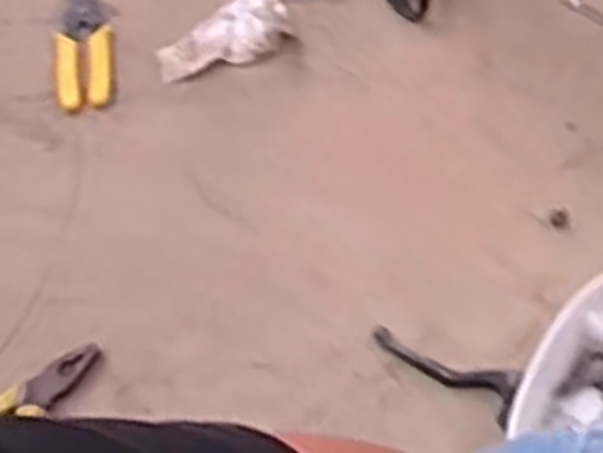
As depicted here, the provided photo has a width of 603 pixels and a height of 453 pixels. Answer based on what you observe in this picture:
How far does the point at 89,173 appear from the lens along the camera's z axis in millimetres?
1023

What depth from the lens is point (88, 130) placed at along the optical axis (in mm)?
1041

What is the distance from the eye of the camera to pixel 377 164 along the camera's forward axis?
3.287 ft

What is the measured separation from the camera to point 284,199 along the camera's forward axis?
39.34 inches

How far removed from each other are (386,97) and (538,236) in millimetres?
196

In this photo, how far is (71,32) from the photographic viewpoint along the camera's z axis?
108.9 centimetres

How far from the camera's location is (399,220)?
0.98m

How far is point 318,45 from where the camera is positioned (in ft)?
3.49

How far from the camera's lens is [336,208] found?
0.99 m

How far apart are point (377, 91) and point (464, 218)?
15.4 cm

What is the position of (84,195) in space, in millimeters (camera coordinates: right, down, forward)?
(-195, -28, 1012)

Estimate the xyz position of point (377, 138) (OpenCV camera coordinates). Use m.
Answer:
(0.069, -0.081, 1.016)

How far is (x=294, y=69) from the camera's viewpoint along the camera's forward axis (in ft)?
3.45

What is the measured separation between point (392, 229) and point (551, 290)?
5.69 inches

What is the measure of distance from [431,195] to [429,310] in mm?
109

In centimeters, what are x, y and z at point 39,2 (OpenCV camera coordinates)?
(-26.1, -22.3, 110.2)

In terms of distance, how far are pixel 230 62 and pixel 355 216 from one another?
20.3 cm
